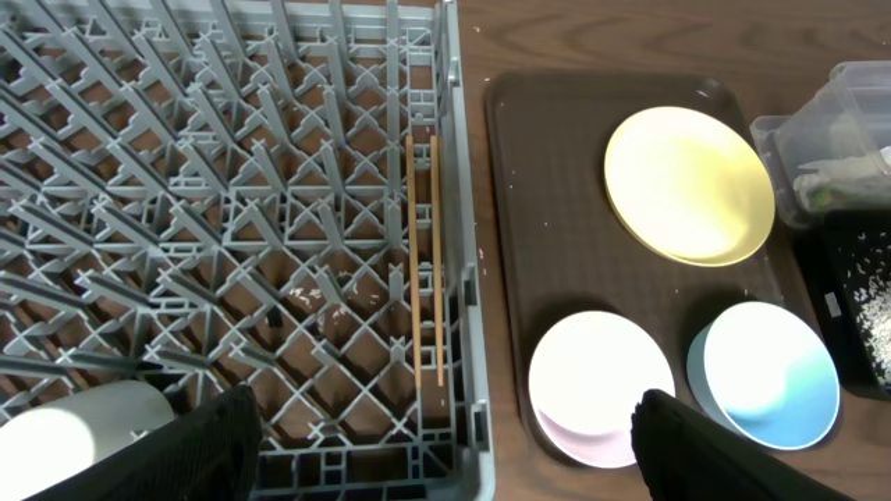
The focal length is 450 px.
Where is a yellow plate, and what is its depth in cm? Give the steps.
Pixel: (688, 181)
Endpoints: (618, 129), (760, 246)
Apparent size = √((760 − 618)² + (246 − 129)²) = 184 px
True size ≈ 18.5 cm
Depth = focal length × true size / apparent size = 450 × 18.5 / 184 = 45.2 cm
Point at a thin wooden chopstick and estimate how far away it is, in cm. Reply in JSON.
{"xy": [435, 139], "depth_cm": 45.4}
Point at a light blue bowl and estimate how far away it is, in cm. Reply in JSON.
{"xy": [762, 377], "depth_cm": 41.7}
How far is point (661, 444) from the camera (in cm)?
8.5
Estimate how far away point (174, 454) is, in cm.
6.7
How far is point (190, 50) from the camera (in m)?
0.46
